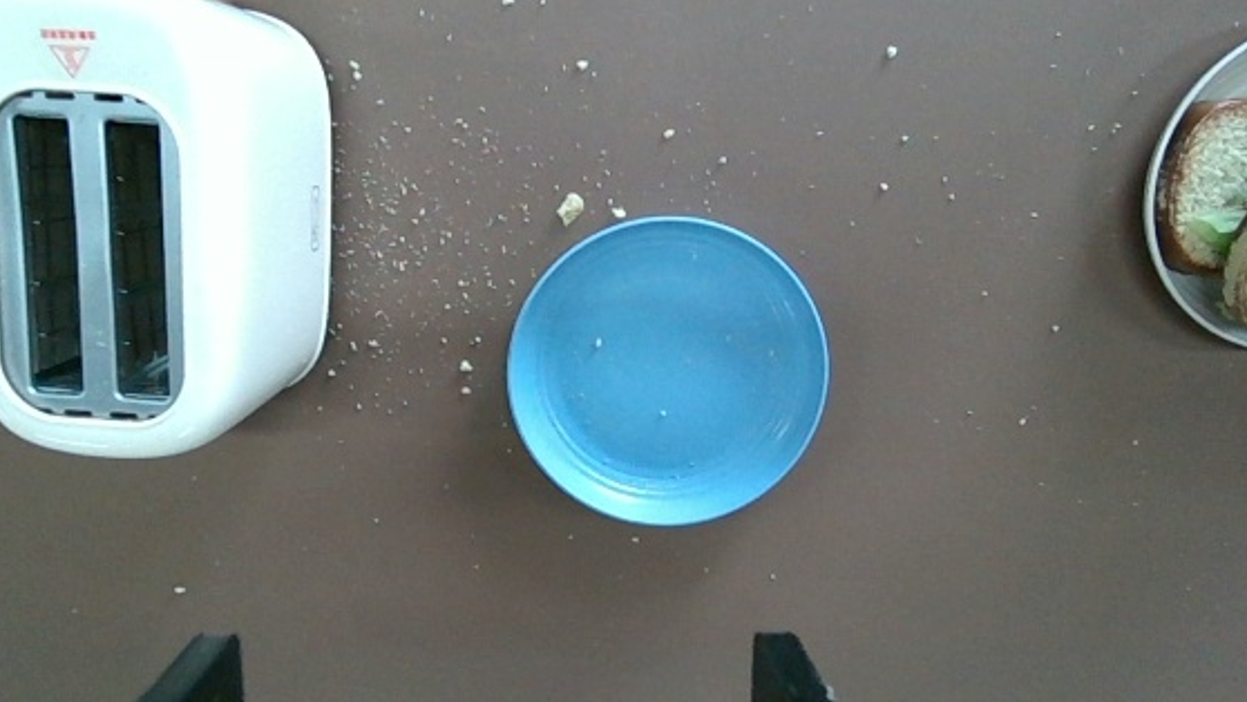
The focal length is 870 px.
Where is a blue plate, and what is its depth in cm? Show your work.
Location: (669, 361)
Edge pixels: (525, 442), (809, 300)
Size in pixels = √((809 - 525)² + (442 - 300)²) = 318 px
True size ≈ 19.6 cm
Distance = focal length × true size / size in pixels = 870 × 19.6 / 318 = 53.6 cm
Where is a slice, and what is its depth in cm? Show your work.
Location: (1210, 182)
Edge pixels: (1210, 103), (1210, 273)
Size in pixels = 273 - 103 = 170 px
True size ≈ 9.9 cm
Distance = focal length × true size / size in pixels = 870 × 9.9 / 170 = 50.7 cm
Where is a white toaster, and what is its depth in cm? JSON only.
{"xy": [141, 168], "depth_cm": 41.0}
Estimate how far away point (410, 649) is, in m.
0.61
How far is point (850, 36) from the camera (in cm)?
51.2
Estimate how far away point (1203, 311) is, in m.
0.52
